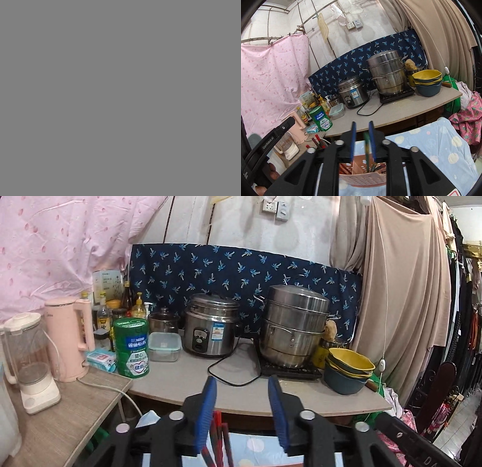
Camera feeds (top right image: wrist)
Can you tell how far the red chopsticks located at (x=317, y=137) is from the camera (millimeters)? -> Estimated at 233 mm.
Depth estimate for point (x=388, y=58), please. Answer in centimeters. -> About 56.4 cm.
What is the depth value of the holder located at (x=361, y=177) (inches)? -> Its depth is about 7.5 in.
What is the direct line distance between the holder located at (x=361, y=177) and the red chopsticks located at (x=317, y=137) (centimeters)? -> About 17.0 cm apart.
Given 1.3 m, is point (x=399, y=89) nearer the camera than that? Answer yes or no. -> yes
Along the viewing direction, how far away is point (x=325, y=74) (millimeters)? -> Point (x=325, y=74) sits about 1048 mm away.
